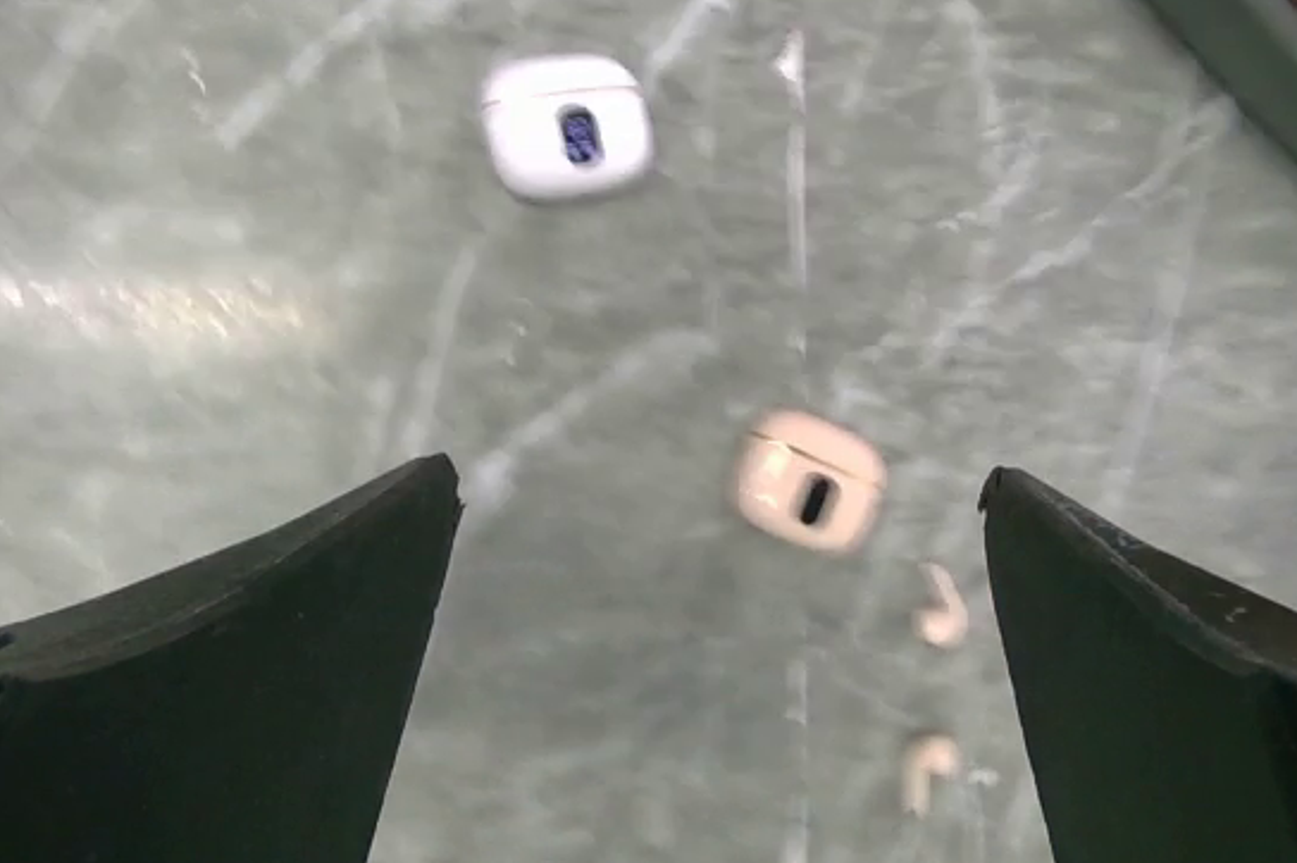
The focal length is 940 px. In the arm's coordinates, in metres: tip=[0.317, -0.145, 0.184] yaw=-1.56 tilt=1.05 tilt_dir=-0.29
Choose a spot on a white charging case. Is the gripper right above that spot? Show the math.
White charging case: at (563, 115)
Where the gripper would land: (491, 466)
Error right in the image ≈ 0.012 m
Error up in the image ≈ 0.111 m
Image right, in the arm's axes = (cos(yaw), sin(yaw)) = (cos(-1.56), sin(-1.56)) = (0.011, -1.000)
Image up, in the arm's axes = (-sin(yaw), cos(yaw)) = (1.000, 0.011)
Move = error right · image right + error up · image up = 0.012 · (0.011, -1.000) + 0.111 · (1.000, 0.011) = (0.111, -0.011) m
Goal = tip + move = (0.317, -0.145) + (0.111, -0.011) = (0.428, -0.156) m
Length of the move = √(0.111² + (-0.011)²) = 0.112 m
Lined up (within 0.02 m)? 0.112 ≥ 0.02, so no
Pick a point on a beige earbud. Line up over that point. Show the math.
Beige earbud: at (931, 759)
Where the gripper would land: (491, 466)
Error right in the image ≈ 0.170 m
Error up in the image ≈ -0.113 m
Image right, in the arm's axes = (cos(yaw), sin(yaw)) = (cos(-1.56), sin(-1.56)) = (0.011, -1.000)
Image up, in the arm's axes = (-sin(yaw), cos(yaw)) = (1.000, 0.011)
Move = error right · image right + error up · image up = 0.170 · (0.011, -1.000) + (-0.113) · (1.000, 0.011) = (-0.111, -0.171) m
Goal = tip + move = (0.317, -0.145) + (-0.111, -0.171) = (0.206, -0.316) m
Length of the move = √((-0.111)² + (-0.171)²) = 0.204 m
Lined up before moving (within 0.02 m)? 0.204 ≥ 0.02, so no
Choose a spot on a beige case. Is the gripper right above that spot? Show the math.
Beige case: at (792, 449)
Where the gripper would land: (491, 466)
Error right in the image ≈ 0.097 m
Error up in the image ≈ 0.007 m
Image right, in the arm's axes = (cos(yaw), sin(yaw)) = (cos(-1.56), sin(-1.56)) = (0.011, -1.000)
Image up, in the arm's axes = (-sin(yaw), cos(yaw)) = (1.000, 0.011)
Move = error right · image right + error up · image up = 0.097 · (0.011, -1.000) + 0.007 · (1.000, 0.011) = (0.008, -0.097) m
Goal = tip + move = (0.317, -0.145) + (0.008, -0.097) = (0.325, -0.242) m
Length of the move = √(0.008² + (-0.097)²) = 0.097 m
Lined up (within 0.02 m)? 0.097 ≥ 0.02, so no
